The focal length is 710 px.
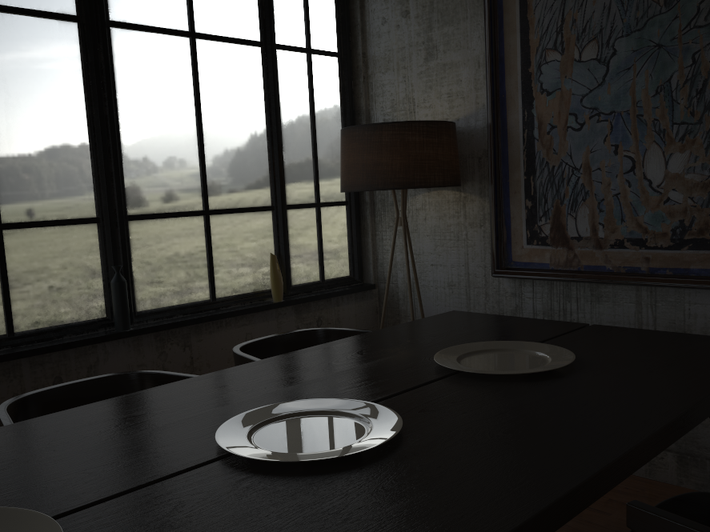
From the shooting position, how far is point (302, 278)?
4.85 metres

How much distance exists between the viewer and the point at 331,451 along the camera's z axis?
1.82 m

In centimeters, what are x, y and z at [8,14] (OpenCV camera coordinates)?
(-167, -121, 345)

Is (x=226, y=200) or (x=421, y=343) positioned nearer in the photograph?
(x=421, y=343)

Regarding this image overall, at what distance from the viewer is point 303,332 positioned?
3.61m

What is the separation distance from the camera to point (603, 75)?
3809 mm

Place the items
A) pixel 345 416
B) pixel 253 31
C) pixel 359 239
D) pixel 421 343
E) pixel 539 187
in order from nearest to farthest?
pixel 345 416, pixel 421 343, pixel 539 187, pixel 253 31, pixel 359 239

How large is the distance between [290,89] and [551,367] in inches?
115

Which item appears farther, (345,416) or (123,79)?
(123,79)

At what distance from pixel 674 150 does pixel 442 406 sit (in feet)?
7.21

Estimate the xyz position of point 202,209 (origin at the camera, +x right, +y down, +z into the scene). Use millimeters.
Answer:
(-913, -340, 4269)

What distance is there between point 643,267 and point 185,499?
2938 millimetres

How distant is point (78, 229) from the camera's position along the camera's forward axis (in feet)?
12.2

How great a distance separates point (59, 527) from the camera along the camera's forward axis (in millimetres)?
1443

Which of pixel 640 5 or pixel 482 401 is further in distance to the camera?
pixel 640 5

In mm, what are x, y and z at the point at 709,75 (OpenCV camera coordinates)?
(1714, -920, 3441)

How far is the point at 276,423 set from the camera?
2.11 metres

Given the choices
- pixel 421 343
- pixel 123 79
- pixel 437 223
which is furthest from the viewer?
pixel 437 223

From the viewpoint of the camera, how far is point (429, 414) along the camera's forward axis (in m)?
2.12

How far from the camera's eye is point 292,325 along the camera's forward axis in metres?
4.67

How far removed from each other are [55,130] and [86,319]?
990 millimetres

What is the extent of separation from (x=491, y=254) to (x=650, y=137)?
1.14m

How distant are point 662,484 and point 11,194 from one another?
3717mm
